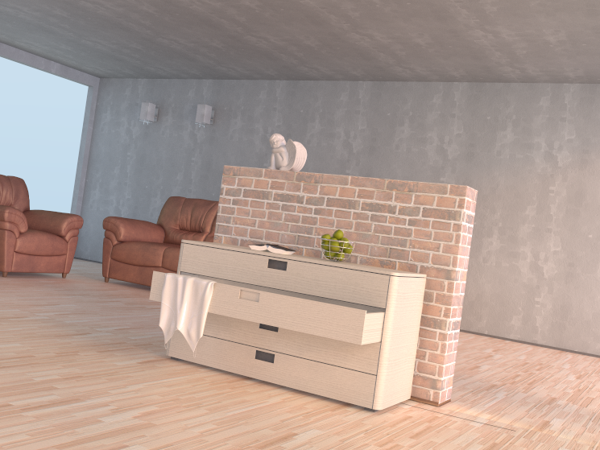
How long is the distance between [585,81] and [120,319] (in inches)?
184

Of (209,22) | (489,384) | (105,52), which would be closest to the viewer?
(489,384)

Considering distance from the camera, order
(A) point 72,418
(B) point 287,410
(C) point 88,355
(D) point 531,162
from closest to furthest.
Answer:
1. (A) point 72,418
2. (B) point 287,410
3. (C) point 88,355
4. (D) point 531,162

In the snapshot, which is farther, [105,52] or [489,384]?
[105,52]

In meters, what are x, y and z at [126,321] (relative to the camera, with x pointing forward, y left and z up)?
(4.66, 1.14, -0.63)

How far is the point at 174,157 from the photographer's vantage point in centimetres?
889

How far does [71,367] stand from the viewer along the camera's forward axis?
3.13 m

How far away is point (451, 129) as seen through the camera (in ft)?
23.8

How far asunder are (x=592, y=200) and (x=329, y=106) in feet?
9.50

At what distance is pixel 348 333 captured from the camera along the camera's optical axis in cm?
293

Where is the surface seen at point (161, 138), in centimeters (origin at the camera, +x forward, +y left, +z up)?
(901, 176, 110)

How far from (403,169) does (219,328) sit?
4.38 metres

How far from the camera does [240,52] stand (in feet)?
23.6

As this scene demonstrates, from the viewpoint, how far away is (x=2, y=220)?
6137 mm

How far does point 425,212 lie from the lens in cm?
351

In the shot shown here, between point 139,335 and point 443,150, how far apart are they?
414cm

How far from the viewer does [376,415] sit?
305 centimetres

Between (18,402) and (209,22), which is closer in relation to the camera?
(18,402)

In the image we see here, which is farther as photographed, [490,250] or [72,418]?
[490,250]

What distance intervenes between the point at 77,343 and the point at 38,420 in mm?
1422

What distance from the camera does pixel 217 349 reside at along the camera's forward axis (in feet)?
11.4

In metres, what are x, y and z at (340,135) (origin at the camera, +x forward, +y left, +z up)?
(7.83, -0.44, 0.98)

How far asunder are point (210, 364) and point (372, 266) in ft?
3.02
